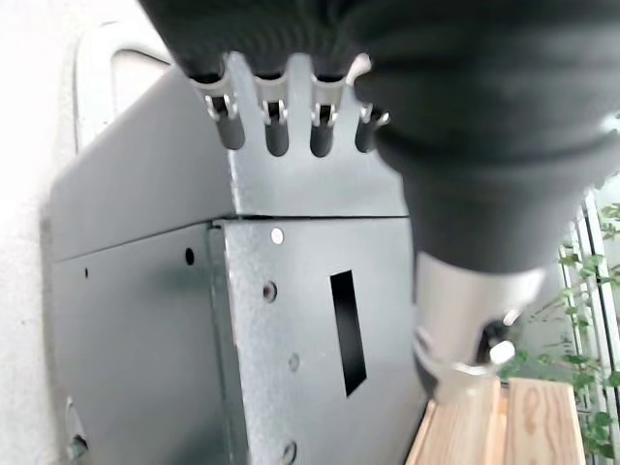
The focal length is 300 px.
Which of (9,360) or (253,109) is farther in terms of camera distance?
(9,360)

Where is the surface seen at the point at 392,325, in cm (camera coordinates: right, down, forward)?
(8.2, 8.3, 32.0)

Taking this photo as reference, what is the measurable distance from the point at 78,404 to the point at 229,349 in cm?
30.7

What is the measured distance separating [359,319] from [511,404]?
215mm

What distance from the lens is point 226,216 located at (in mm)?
176

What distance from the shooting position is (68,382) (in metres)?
0.37

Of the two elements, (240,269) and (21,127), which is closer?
(240,269)

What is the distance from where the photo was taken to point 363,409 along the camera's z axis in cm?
24.9

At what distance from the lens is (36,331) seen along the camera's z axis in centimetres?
43.7

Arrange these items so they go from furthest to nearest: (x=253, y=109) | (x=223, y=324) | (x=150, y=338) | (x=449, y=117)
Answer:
(x=150, y=338)
(x=253, y=109)
(x=223, y=324)
(x=449, y=117)

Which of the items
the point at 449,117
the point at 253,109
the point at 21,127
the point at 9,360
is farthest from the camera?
the point at 21,127

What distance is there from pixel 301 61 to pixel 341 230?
14.3cm

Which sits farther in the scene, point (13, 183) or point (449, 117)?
point (13, 183)

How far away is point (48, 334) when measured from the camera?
1.469 feet

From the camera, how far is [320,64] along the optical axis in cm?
10.0

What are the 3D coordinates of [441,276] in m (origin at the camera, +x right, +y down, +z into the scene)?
(0.030, 0.007, 0.073)

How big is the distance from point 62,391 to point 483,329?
1.932 ft

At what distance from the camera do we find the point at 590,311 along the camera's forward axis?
0.83 meters

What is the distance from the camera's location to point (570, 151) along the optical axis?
5.0 cm

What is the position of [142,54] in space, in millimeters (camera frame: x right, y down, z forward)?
(-360, -401, 635)

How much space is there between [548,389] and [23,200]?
743 millimetres

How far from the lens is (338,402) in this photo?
0.22 m

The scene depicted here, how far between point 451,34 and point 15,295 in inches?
23.48
